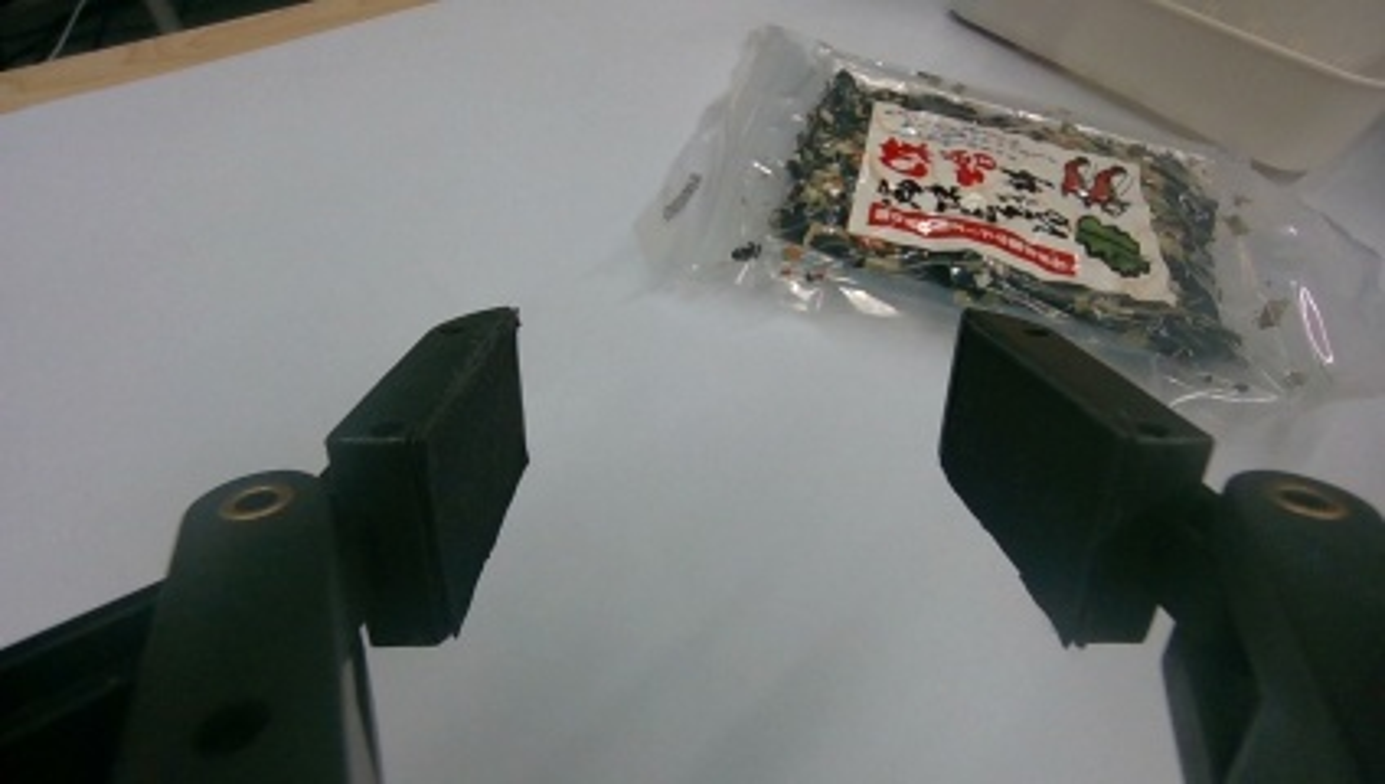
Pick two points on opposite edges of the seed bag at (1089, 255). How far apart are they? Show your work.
True span ≈ 26.5 cm
Opposite edges: (689, 142), (1368, 334)
Span in the image = sqrt((1368 - 689)^2 + (334 - 142)^2) = 706 px
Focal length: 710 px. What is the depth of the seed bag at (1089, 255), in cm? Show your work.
Distance from the camera = focal length * true span / span in the image = 710 * 26.5 / 706 = 26.7 cm
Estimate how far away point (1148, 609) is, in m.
0.080
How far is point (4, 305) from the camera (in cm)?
22.5
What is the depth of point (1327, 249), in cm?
27.8
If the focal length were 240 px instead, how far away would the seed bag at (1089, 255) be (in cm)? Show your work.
Distance from the camera = focal length * true span / span in the image = 240 * 26.5 / 706 = 9.0 cm
